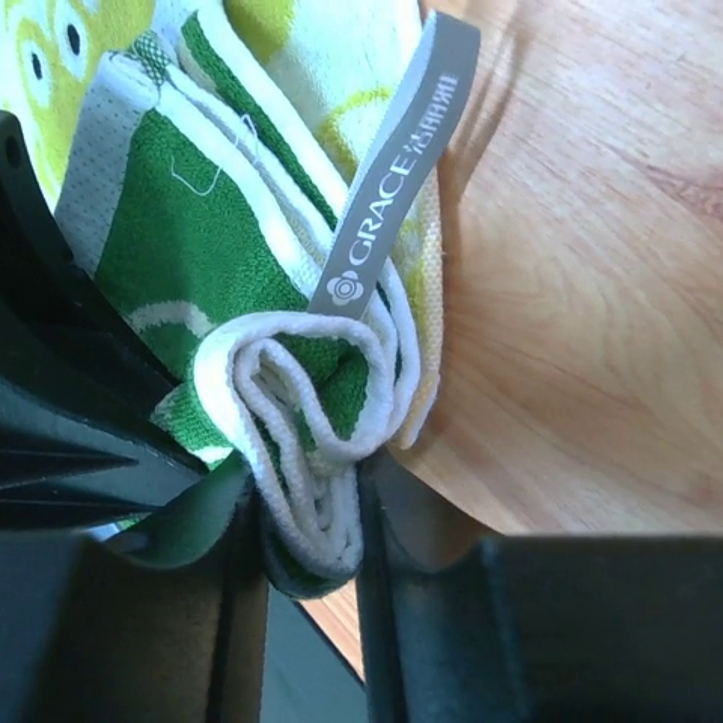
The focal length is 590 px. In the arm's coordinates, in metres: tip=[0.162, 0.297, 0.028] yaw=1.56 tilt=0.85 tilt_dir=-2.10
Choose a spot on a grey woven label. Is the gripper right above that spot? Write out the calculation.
Grey woven label: at (425, 109)
Going straight down, the gripper lands at: (359, 411)
Offset right in the picture ~ 0.021 m
Offset up in the picture ~ 0.078 m
Picture right, in the arm's axes = (cos(yaw), sin(yaw)) = (cos(1.56), sin(1.56)) = (0.011, 1.000)
Picture up, in the arm's axes = (-sin(yaw), cos(yaw)) = (-1.000, 0.011)
Move = offset right * picture right + offset up * picture up = 0.021 * (0.011, 1.000) + 0.078 * (-1.000, 0.011) = (-0.078, 0.022) m
New position = tip + move = (0.162, 0.297) + (-0.078, 0.022) = (0.084, 0.319) m
Distance to move = sqrt((-0.078)**2 + 0.022**2) = 0.081 m
Lined up (within 0.02 m)? 0.081 >= 0.02, so no
